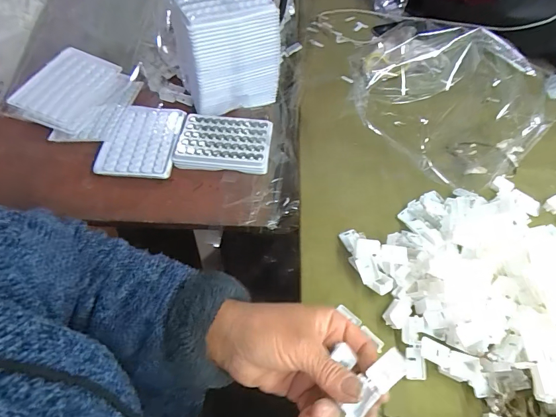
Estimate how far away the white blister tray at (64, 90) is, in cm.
55.5
